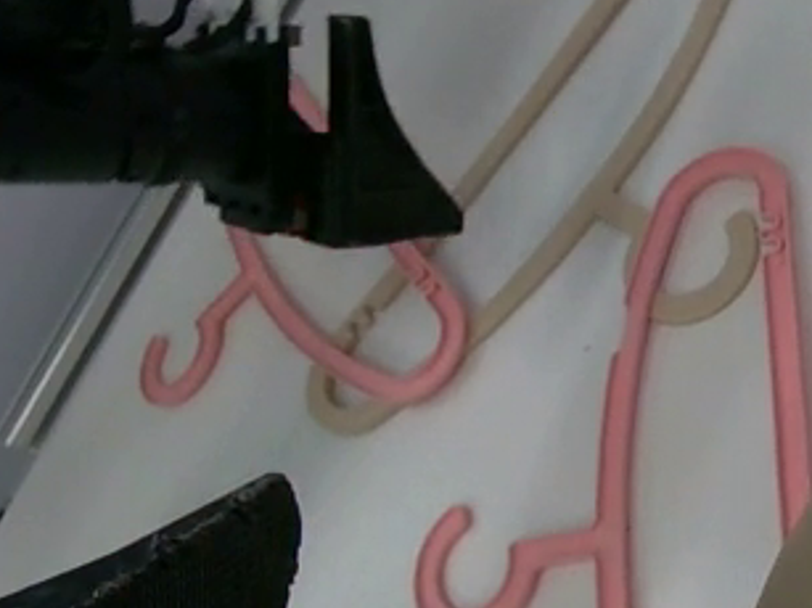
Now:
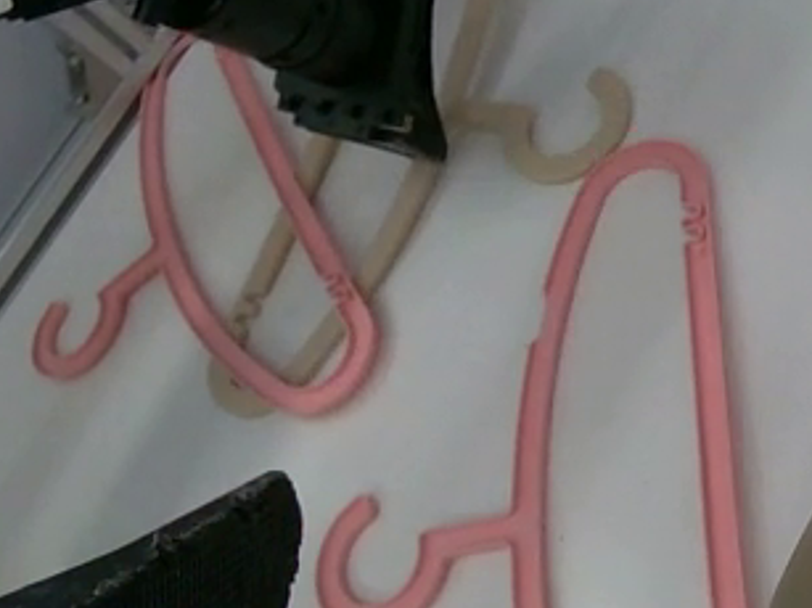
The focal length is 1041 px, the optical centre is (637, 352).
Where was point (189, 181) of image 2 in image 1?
hidden
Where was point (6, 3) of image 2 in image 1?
moved
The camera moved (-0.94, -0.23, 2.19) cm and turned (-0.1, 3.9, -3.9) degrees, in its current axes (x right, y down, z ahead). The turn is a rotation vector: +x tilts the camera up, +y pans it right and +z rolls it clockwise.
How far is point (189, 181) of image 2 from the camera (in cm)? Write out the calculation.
In image 1: hidden, so can't triangulate
Depth by eye ≈ 72.9 cm
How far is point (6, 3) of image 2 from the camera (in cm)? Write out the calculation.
In image 1: it moved, so can't triangulate
Depth by eye ≈ 36.6 cm
